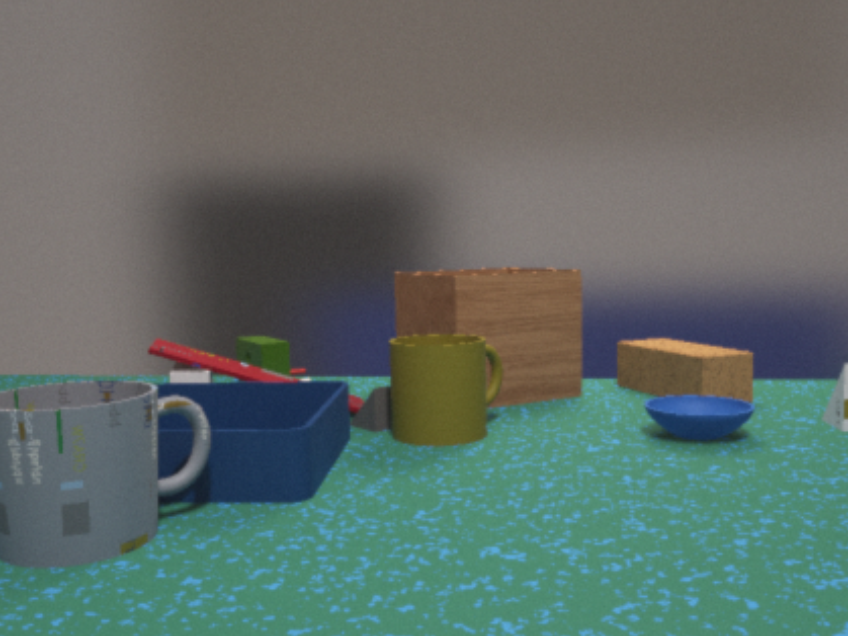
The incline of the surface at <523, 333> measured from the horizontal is 90 deg.
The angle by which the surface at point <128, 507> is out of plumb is 4 deg.
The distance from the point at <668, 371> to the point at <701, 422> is 19.1 centimeters.
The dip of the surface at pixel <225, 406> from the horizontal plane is 90 deg.
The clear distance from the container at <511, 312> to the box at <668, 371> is 6.2 centimeters.
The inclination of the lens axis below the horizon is 5 deg.
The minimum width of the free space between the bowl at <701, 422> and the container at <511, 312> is 14.5 centimeters.
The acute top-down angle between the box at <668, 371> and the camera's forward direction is 21 deg.
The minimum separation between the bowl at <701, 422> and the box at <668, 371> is 7.0 centimeters.
